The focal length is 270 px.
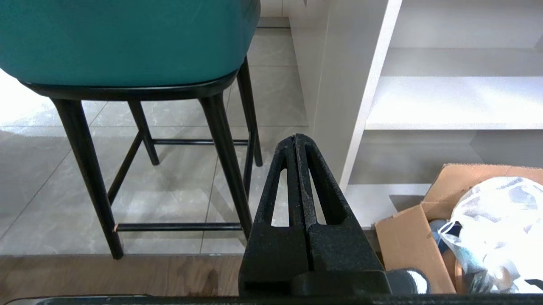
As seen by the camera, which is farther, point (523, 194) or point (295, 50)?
point (295, 50)

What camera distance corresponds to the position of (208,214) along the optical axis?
35.74 inches

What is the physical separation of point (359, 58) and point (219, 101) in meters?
0.260

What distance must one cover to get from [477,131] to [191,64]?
1020 mm

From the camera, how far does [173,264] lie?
781mm

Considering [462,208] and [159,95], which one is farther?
[462,208]

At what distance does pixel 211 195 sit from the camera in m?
0.968

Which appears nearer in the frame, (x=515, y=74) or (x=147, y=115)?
(x=515, y=74)

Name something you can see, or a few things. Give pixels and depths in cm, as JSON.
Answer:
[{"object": "cardboard box", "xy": [428, 237], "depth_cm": 59.9}]

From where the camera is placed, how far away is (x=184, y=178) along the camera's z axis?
3.359ft

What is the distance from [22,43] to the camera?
351 millimetres

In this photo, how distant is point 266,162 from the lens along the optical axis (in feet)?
3.571

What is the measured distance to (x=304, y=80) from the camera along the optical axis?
1.210 m

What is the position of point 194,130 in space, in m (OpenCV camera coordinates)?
(-0.352, -0.099, 1.235)

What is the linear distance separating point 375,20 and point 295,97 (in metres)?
1.049

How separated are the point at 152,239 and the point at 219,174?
320mm

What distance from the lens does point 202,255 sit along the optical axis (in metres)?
0.802

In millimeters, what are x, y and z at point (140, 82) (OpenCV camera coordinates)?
(-195, -102, 400)
